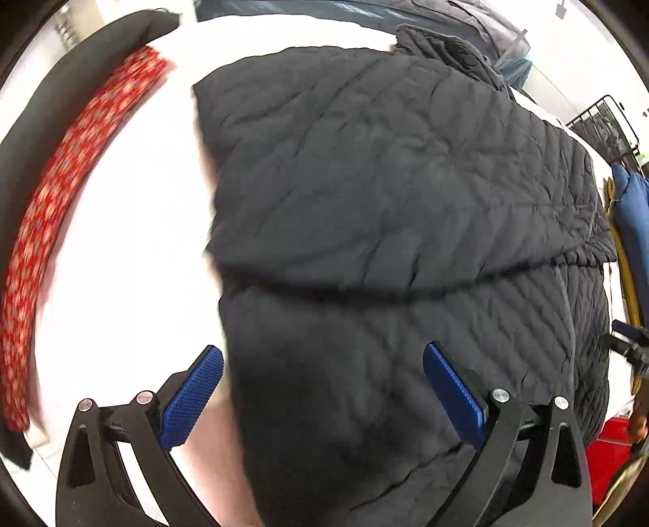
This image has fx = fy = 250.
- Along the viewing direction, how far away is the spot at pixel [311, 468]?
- ~13.0 centimeters.
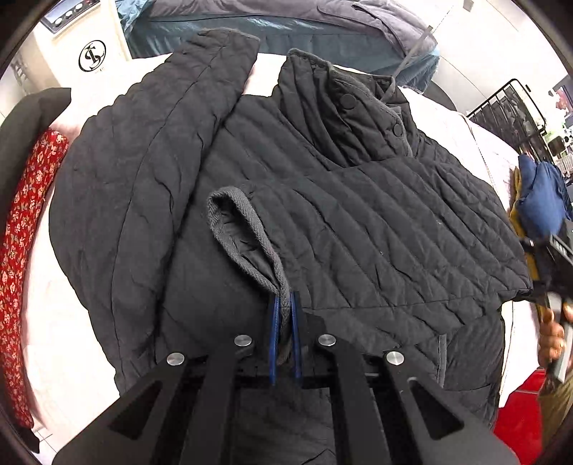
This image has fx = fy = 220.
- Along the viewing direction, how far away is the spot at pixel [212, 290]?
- ~14.5 centimeters.
